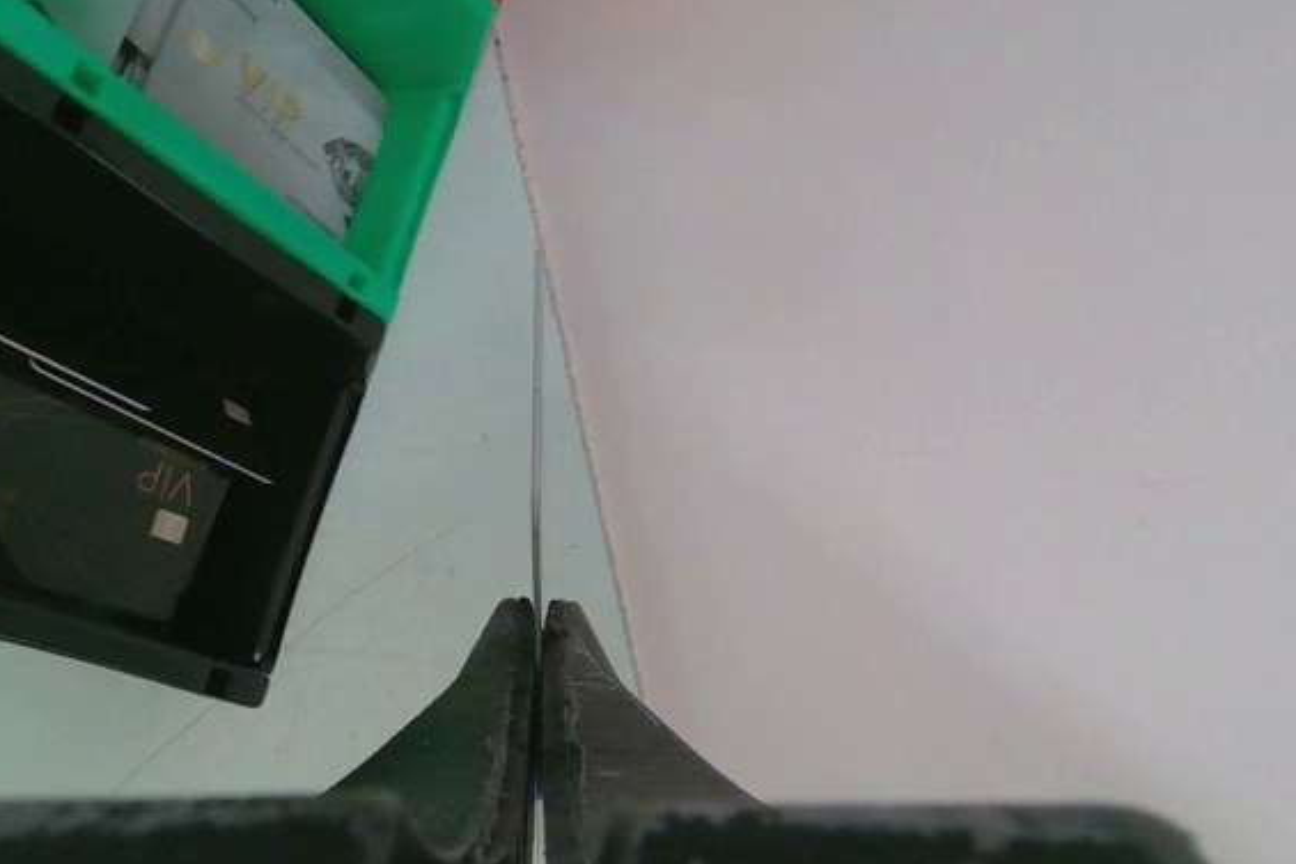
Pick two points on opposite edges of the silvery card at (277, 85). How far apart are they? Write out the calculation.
True size ≈ 8.1 cm
Opposite edges: (179, 10), (372, 158)
Apparent size = √((372 - 179)² + (158 - 10)²) = 243 px
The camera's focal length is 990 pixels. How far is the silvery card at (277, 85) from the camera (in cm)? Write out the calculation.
Distance from the camera = focal length × true size / apparent size = 990 × 8.1 / 243 = 33.0 cm
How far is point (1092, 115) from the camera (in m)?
0.322
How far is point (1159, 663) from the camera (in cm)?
39.3
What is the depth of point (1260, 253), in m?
0.312
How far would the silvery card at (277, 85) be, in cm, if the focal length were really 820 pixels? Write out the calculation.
Distance from the camera = focal length × true size / apparent size = 820 × 8.1 / 243 = 27.3 cm
